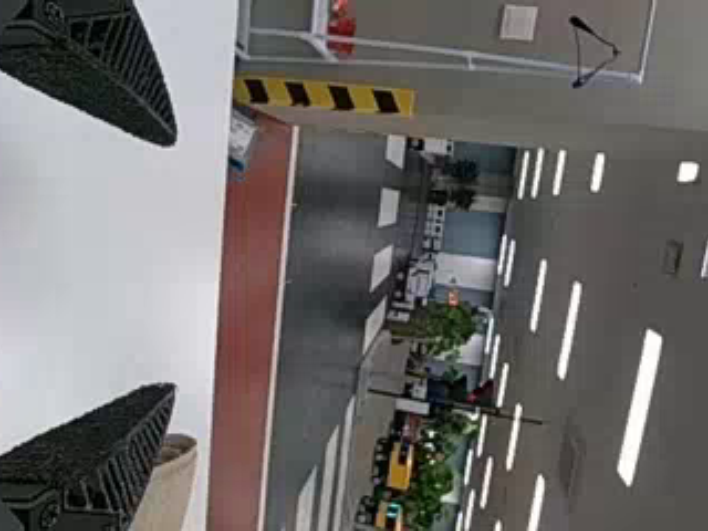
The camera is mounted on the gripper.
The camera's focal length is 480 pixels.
| farther from lens, the spot at (498, 324) or the spot at (255, 302) | The spot at (498, 324) |
| depth of the spot at (259, 206) | 2.7 m |
| the spot at (594, 494) z-depth | 4.4 m |
| the spot at (556, 341) z-depth | 6.7 m |
